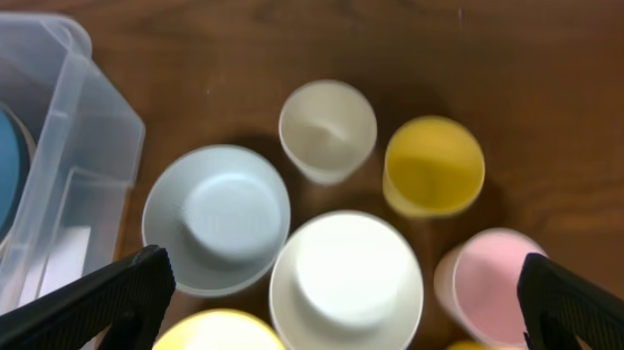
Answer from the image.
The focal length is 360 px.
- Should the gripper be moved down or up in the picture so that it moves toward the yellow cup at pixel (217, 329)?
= down
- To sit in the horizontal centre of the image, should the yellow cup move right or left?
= right
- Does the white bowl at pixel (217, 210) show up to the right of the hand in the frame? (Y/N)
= N
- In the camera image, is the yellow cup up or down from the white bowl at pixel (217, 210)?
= down
